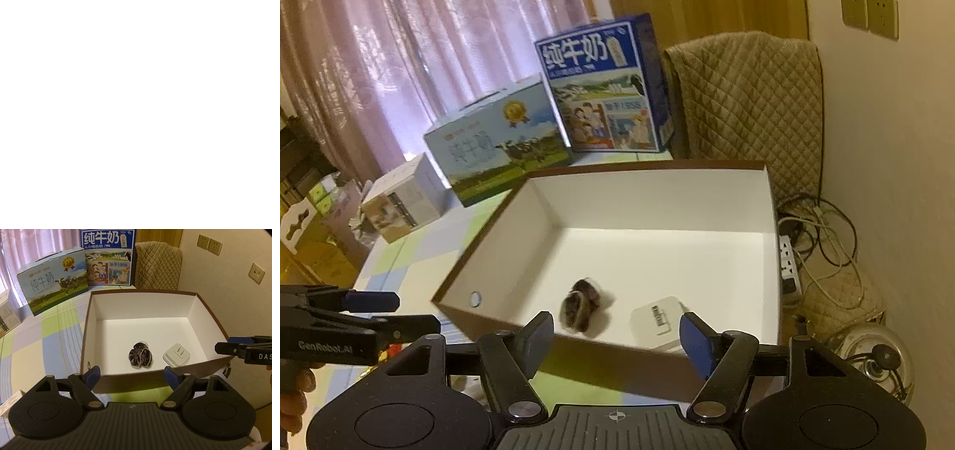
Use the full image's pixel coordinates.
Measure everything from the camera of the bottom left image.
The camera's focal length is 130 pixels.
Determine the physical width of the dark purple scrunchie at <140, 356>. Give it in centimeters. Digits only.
5.9
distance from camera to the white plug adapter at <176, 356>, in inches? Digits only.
12.7
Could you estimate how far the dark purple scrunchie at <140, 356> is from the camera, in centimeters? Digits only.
31.6
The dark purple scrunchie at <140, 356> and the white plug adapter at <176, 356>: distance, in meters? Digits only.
0.099
